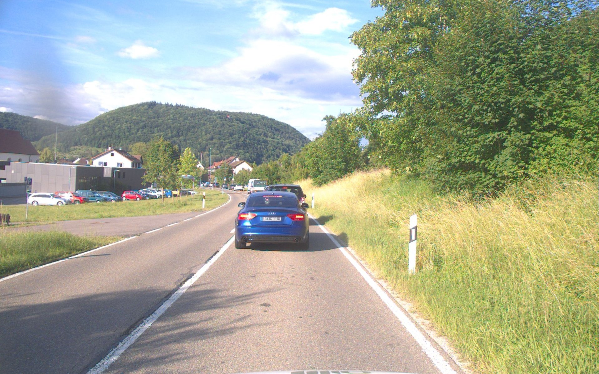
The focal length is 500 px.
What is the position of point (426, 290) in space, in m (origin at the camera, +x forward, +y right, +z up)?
(6.99, 1.69, -1.41)

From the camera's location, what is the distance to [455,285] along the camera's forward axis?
721 centimetres

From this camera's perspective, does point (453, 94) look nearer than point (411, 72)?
Yes

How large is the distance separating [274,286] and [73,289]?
293 centimetres

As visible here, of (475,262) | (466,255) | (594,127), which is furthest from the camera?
(594,127)

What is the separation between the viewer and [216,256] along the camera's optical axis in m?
11.1

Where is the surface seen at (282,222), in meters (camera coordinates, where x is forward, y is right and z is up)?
(11.56, -0.50, -0.85)

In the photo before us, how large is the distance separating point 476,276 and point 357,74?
19084mm

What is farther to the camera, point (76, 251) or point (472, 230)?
point (76, 251)

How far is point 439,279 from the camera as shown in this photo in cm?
741

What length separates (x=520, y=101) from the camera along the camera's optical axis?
14.0m

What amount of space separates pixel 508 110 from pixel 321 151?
48501 millimetres

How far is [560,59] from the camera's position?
48.5 feet

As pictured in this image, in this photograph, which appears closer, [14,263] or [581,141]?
[14,263]

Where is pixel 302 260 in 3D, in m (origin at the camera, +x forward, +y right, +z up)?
(10.65, -0.04, -1.53)

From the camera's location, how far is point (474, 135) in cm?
1665

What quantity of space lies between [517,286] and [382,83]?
17.0 m

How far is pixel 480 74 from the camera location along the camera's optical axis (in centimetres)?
1629

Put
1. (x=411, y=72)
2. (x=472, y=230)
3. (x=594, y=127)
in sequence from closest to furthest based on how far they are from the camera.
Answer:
1. (x=472, y=230)
2. (x=594, y=127)
3. (x=411, y=72)

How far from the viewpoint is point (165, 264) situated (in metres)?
9.78

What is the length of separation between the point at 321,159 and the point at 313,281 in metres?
55.1

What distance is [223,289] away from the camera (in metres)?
7.51

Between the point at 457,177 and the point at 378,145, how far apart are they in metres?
11.6
